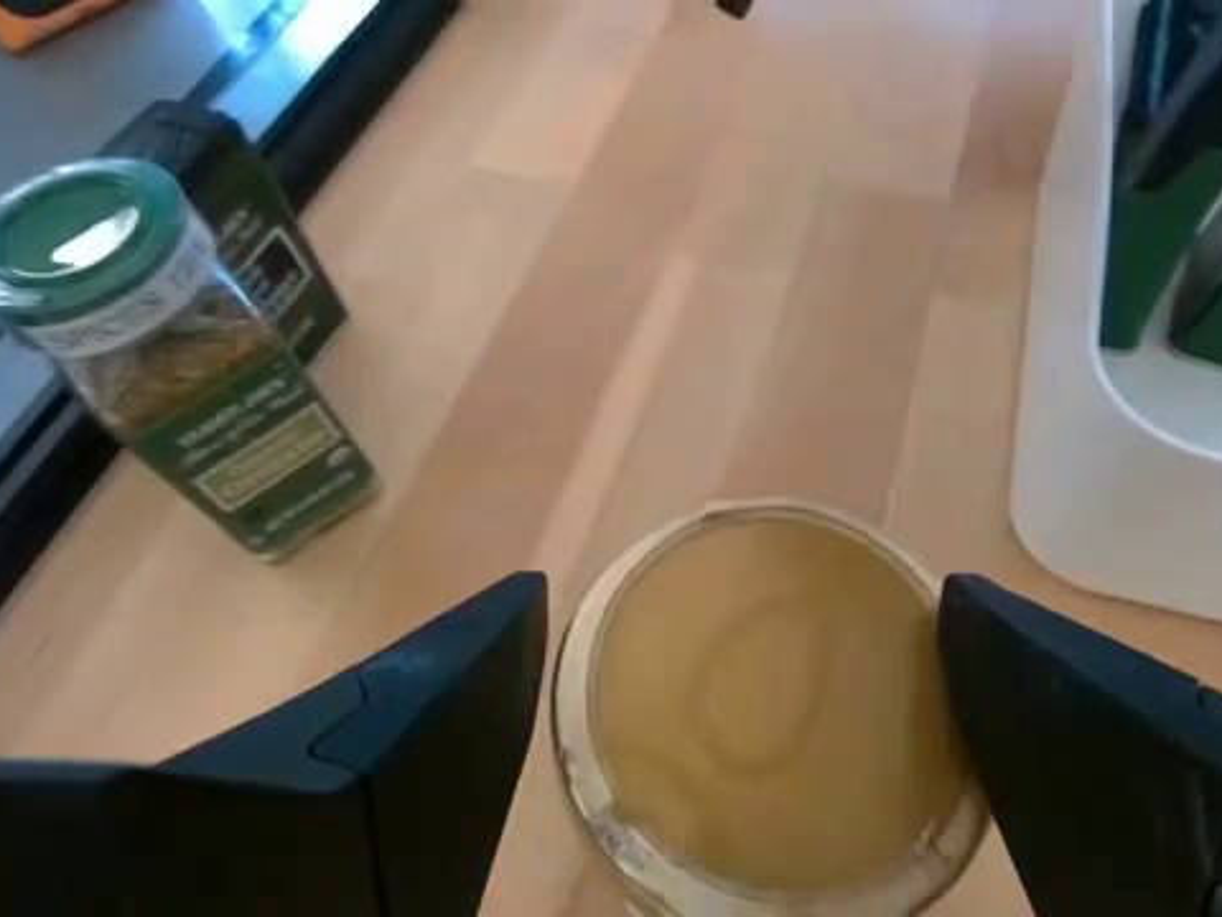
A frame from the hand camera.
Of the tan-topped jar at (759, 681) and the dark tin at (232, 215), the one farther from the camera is the dark tin.
